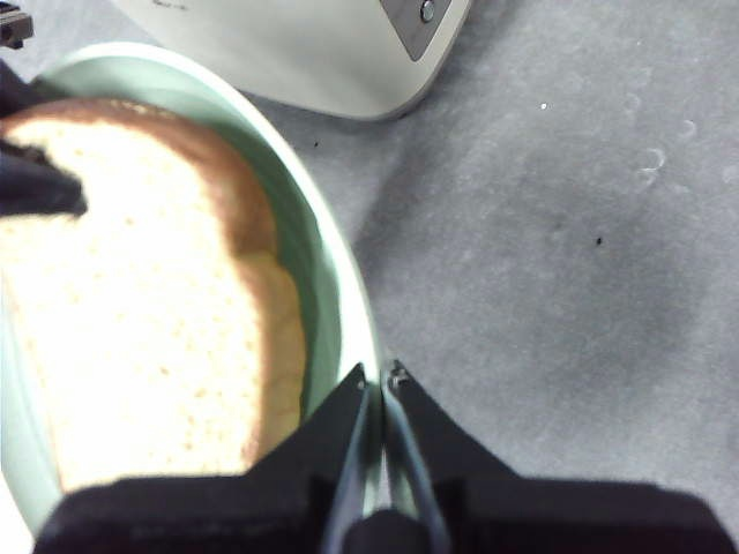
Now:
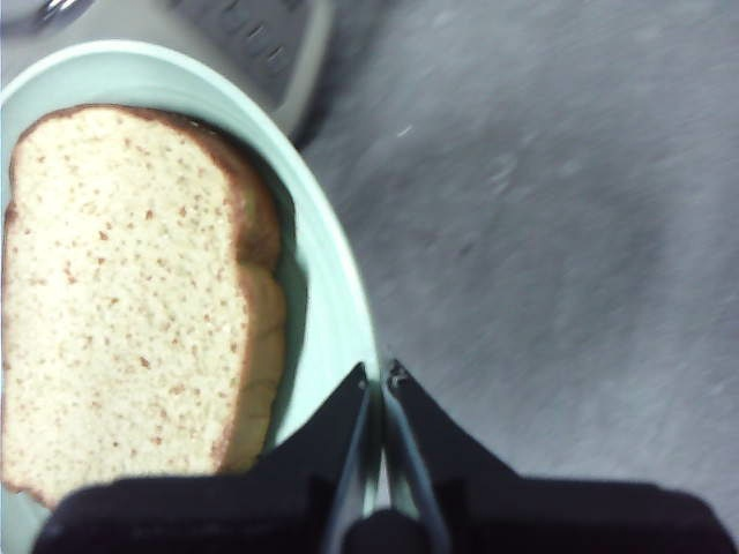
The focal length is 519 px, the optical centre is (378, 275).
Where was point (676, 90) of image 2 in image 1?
out of view
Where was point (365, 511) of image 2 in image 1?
moved
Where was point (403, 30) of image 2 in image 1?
out of view
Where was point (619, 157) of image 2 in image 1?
out of view
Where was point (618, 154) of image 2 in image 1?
out of view
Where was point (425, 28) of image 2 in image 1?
out of view
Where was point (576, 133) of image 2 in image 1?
out of view
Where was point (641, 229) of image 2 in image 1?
out of view
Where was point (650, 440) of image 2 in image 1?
out of view
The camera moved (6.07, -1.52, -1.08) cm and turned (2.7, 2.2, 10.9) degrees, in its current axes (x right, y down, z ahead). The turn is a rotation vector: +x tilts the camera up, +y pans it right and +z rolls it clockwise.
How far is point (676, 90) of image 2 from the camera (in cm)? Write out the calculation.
In image 1: out of view, so can't triangulate
Depth ≈ 28.5 cm
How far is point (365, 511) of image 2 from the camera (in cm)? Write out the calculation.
In image 1: it moved, so can't triangulate
Depth ≈ 11.7 cm
